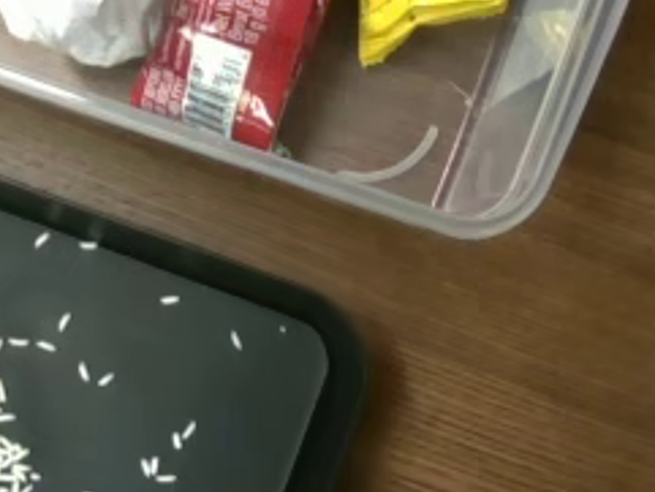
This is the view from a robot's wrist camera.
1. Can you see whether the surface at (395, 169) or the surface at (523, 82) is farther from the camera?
The surface at (395, 169).
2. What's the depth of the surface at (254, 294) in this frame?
30cm.
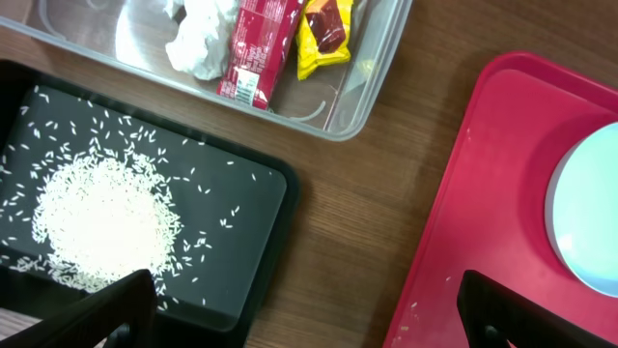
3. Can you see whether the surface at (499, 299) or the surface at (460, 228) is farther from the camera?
The surface at (460, 228).
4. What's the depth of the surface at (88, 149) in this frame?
28cm.
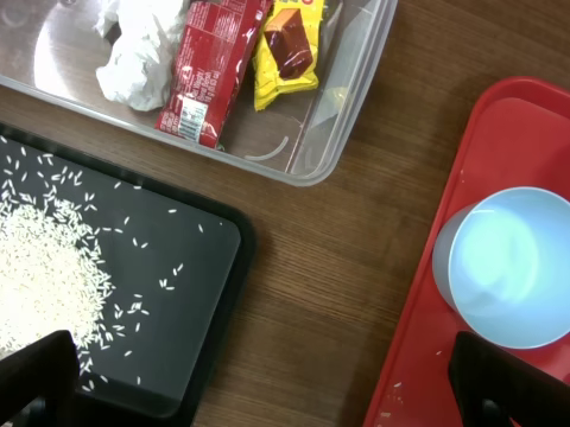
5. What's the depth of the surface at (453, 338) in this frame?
33cm.
